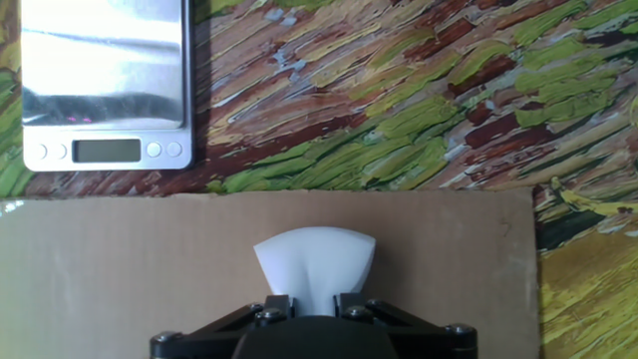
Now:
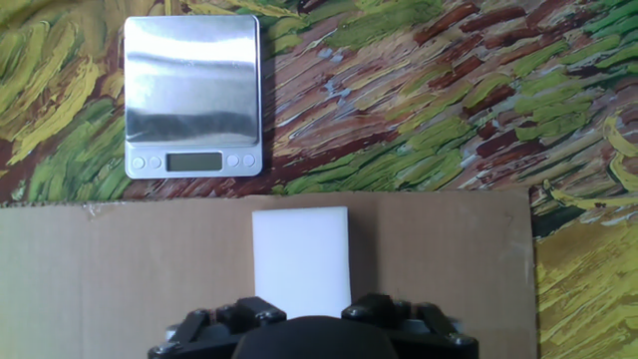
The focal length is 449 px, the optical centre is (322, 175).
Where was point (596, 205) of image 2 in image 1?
[619, 211]
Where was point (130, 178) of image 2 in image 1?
[30, 170]
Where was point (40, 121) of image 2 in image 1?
out of view
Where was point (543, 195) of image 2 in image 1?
[551, 197]
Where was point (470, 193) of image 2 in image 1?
[456, 194]
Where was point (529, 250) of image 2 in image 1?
[532, 267]
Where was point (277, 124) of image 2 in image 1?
[213, 104]
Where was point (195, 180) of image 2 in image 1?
[111, 174]
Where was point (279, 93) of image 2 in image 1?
[216, 65]
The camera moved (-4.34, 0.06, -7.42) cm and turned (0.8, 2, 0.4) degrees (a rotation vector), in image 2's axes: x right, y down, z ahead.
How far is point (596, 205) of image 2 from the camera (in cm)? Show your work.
In image 1: (619, 211)
Lens distortion: small
Without the rotation = (619, 211) rotated by (-0.8, -2, -0.4) degrees = (598, 214)
Parallax in y = 214 - 205 = 9 px, too small to triangulate
Depth: about 36.1 cm
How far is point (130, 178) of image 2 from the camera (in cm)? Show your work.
In image 1: (30, 170)
Lens distortion: small
Without the rotation = (30, 170) rotated by (-0.8, -2, -0.4) degrees = (7, 178)
Parallax in x = 7 - 130 = -123 px
Pixels from centre = 7 - 322 = -315 px
Depth = (focal length * move right - pixels from centre * move ahead) / parallax = (449 * (-4.34) - (-315) * (-7.42)) / (-123) = (-1948.66 - 2337.3) / (-123) = -4285.96 / (-123) = 34.8 cm
